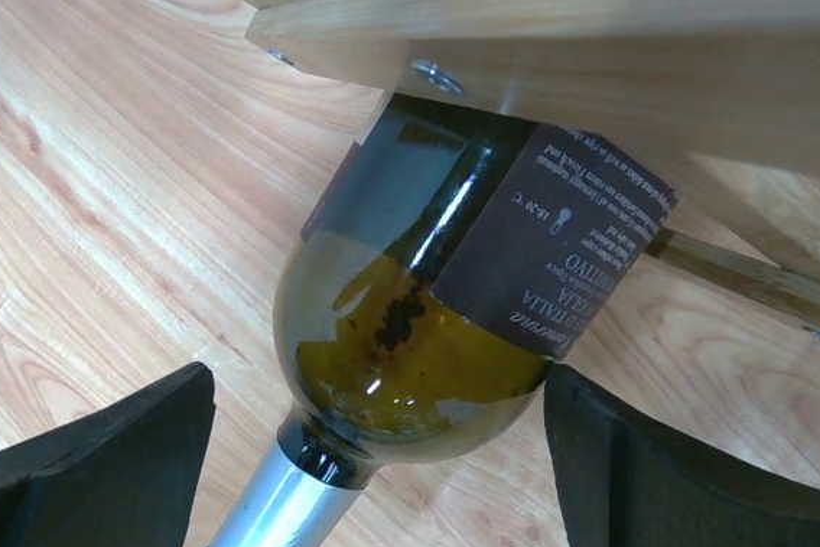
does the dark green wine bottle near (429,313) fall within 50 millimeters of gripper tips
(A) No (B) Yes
(B) Yes
